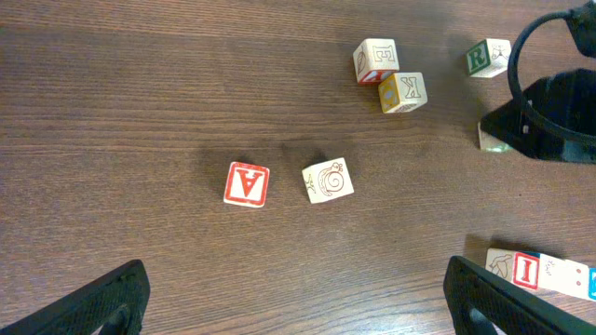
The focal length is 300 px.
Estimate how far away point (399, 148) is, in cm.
30.1
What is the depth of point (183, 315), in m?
0.23
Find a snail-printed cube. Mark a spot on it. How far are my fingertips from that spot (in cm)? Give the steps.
Where the fingertips would meet: at (295, 275), depth: about 9.5 cm
Snail-printed cube: at (326, 176), depth: about 24.4 cm
Forward = object depth - fingertip depth = 24.4 - 9.5 = 14.9 cm
Right of the fingertips: about 2.3 cm
Down from the fingertips: about -2.7 cm
Total distance = sqrt(forward^2 + right^2 + down^2) = sqrt(14.9^2 + 2.3^2 + (-2.7)^2) = 15.3 cm
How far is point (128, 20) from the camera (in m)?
0.26
